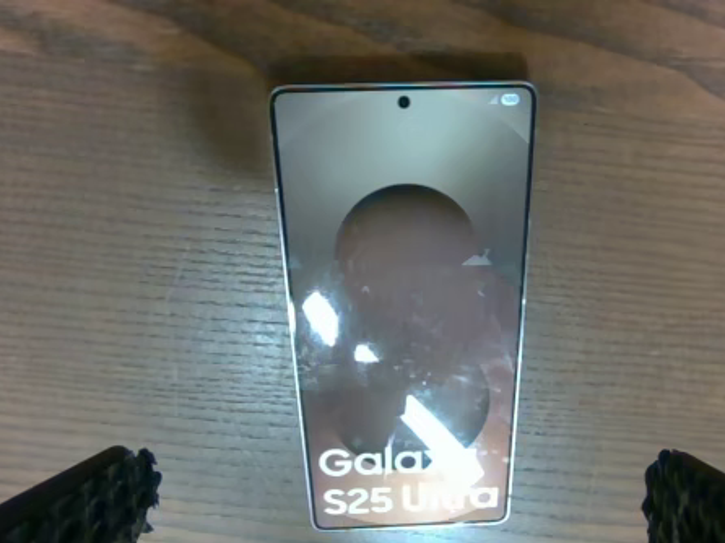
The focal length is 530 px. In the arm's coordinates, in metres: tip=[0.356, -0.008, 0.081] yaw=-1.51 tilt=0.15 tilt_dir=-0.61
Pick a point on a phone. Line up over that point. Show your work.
Phone: pixel (402, 156)
Spot straight below the gripper: (374, 315)
Offset right in the picture ≈ 0.009 m
Offset up in the picture ≈ 0.050 m
Picture right, in the arm's axes = (cos(yaw), sin(yaw)) = (cos(-1.51), sin(-1.51)) = (0.061, -0.998)
Picture up, in the arm's axes = (-sin(yaw), cos(yaw)) = (0.998, 0.061)
Move = offset right × picture right + offset up × picture up = 0.009 × (0.061, -0.998) + 0.050 × (0.998, 0.061) = (0.050, -0.006) m
Goal = tip + move = (0.356, -0.008) + (0.050, -0.006) = (0.406, -0.014) m
Distance to move = √(0.050² + (-0.006)²) = 0.050 m
Lined up to begin with (within 0.02 m)? 0.050 ≥ 0.02, so no
